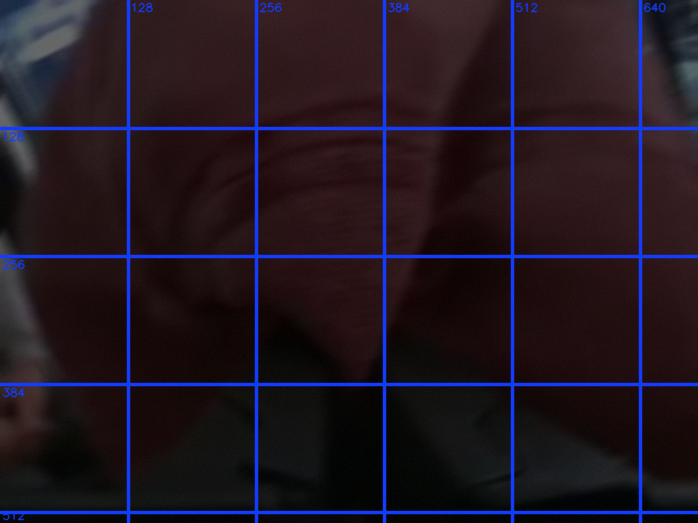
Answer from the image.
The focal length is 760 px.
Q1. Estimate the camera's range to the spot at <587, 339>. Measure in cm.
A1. 11.0

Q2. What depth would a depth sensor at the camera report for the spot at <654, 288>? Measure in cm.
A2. 11.1

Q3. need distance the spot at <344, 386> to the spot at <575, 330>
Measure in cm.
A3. 3.8

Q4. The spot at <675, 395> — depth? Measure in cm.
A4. 11.1

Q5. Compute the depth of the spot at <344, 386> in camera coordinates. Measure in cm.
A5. 8.9

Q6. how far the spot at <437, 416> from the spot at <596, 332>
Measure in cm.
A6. 4.5

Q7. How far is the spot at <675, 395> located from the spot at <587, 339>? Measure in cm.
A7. 1.4

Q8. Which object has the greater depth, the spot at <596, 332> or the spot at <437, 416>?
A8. spot at <596, 332>

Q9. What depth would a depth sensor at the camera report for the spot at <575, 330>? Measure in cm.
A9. 11.0

